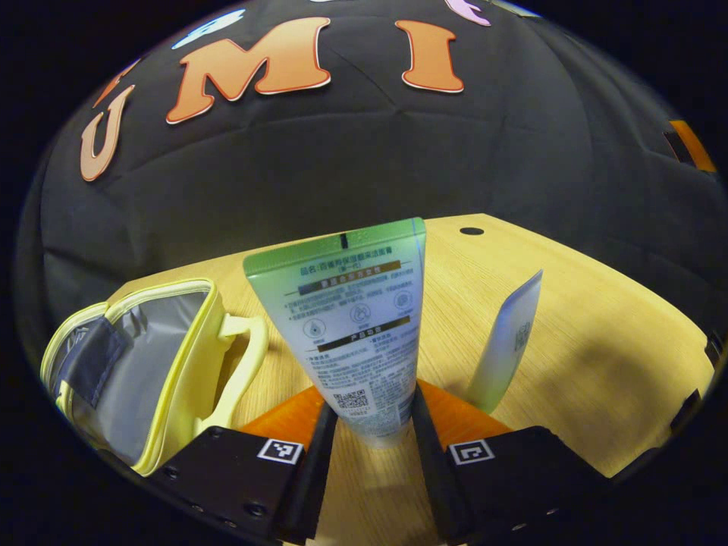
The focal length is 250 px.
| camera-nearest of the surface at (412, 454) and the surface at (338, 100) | The surface at (412, 454). |
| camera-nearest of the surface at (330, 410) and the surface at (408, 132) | The surface at (330, 410). |
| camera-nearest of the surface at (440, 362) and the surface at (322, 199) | The surface at (440, 362). |
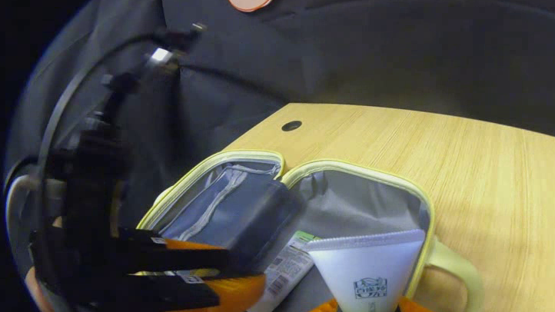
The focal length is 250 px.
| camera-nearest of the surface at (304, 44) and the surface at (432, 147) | The surface at (432, 147). |
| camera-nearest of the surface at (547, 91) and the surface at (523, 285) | The surface at (523, 285). |
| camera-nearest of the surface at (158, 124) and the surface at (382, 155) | The surface at (382, 155). |
